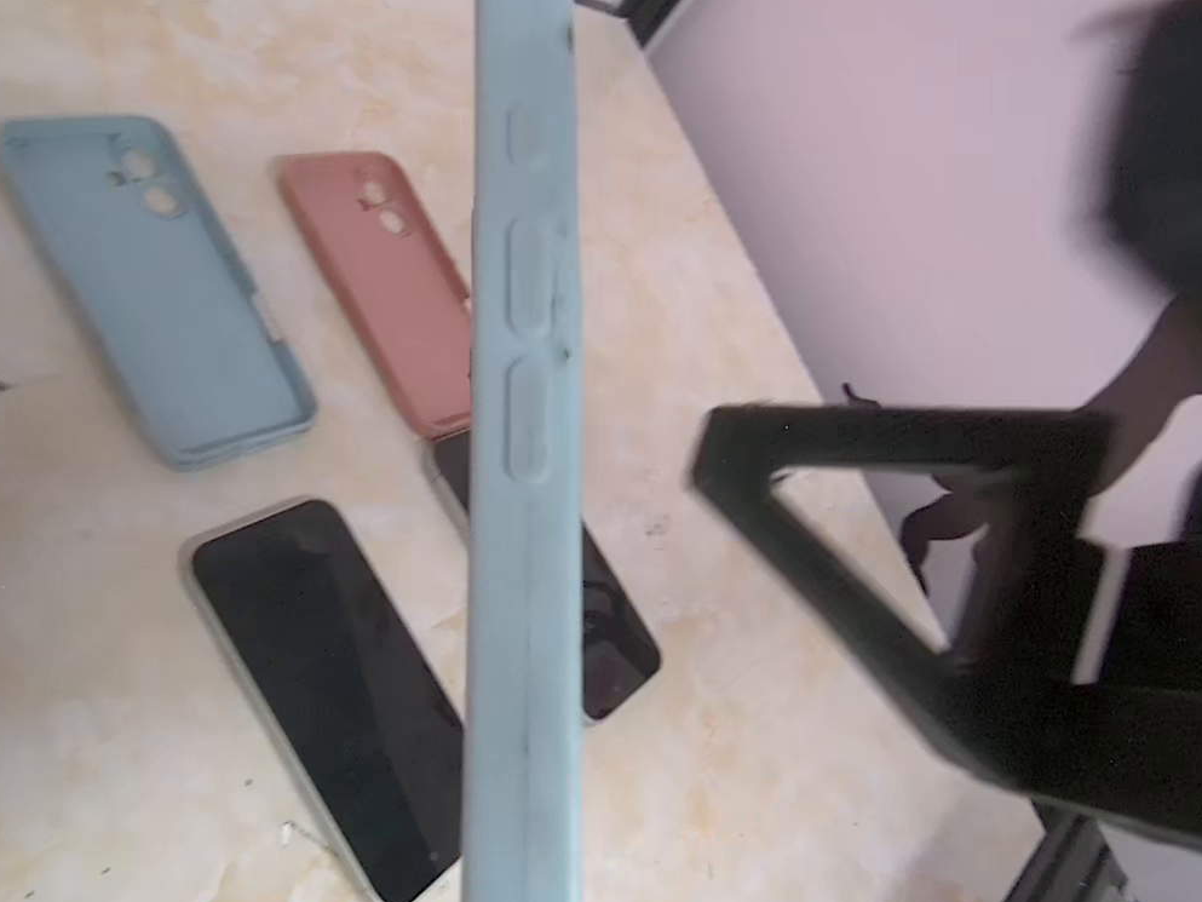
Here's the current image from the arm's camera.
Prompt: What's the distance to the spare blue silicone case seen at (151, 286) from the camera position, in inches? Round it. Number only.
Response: 13

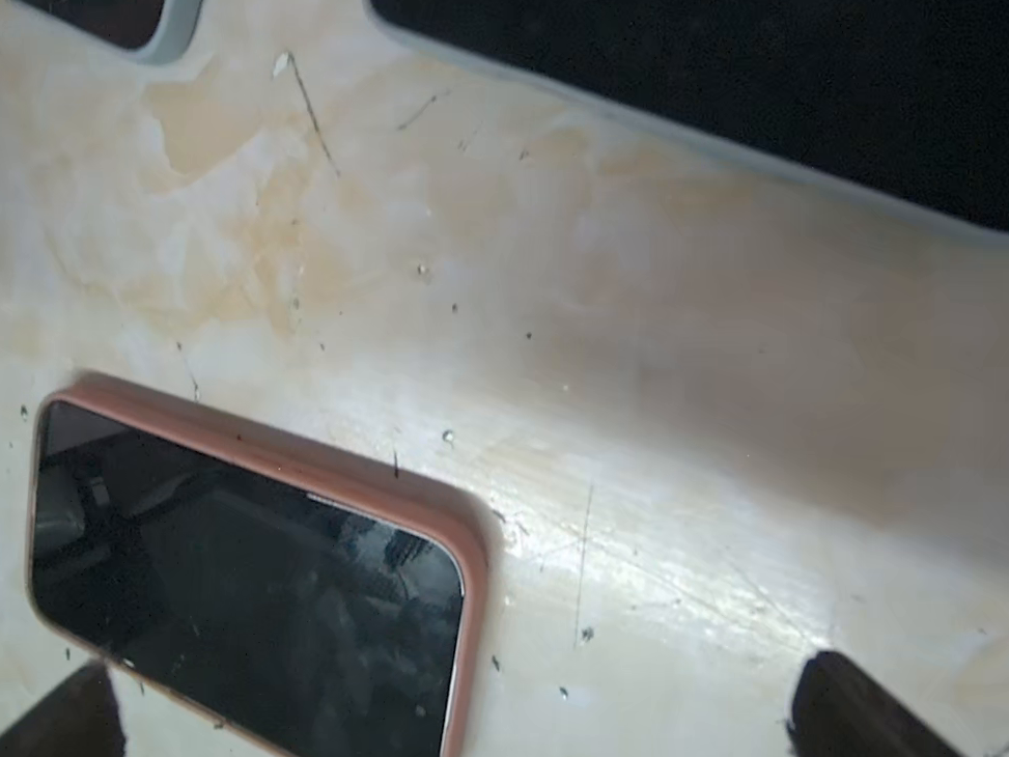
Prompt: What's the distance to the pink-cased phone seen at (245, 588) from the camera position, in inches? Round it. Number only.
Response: 8

